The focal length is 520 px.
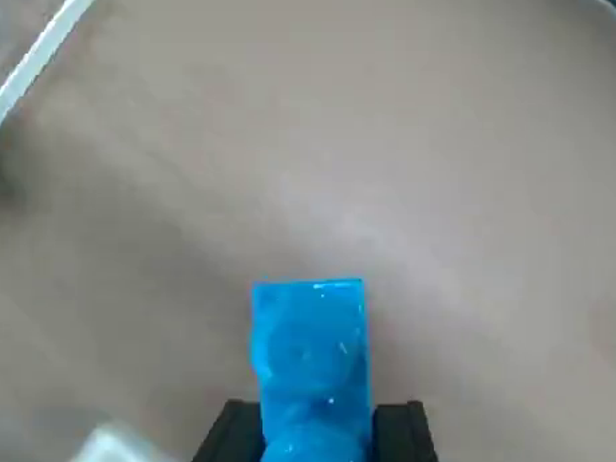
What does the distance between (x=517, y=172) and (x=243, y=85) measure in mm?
159

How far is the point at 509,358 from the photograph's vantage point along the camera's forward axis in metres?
0.274

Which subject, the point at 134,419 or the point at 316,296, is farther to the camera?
the point at 134,419

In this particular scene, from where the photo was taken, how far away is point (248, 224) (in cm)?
28.8

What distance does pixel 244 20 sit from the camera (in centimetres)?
29.7

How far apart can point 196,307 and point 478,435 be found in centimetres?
17.0

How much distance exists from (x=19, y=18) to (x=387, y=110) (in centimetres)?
20.6

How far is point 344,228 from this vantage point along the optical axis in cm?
28.5

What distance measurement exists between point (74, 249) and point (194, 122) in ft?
0.313

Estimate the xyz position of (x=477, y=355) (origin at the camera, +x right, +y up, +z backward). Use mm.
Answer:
(93, -69, -275)

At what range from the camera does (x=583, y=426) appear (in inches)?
10.55

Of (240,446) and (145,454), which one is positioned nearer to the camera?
(240,446)

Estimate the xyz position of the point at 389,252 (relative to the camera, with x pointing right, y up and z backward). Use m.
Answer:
(0.045, -0.012, -0.282)

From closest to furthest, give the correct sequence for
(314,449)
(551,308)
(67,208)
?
(314,449)
(551,308)
(67,208)

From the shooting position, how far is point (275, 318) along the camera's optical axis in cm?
11.4

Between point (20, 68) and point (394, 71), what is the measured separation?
203mm

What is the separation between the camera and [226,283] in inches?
11.28

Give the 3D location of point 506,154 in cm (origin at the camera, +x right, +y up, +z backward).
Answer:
(11.1, 4.3, -28.2)

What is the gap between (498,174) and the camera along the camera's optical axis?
28.2 cm

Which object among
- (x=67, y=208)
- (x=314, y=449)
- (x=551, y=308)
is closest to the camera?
(x=314, y=449)

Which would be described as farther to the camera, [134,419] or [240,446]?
[134,419]

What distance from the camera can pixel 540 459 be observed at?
26.8 centimetres

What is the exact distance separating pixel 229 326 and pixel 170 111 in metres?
0.122
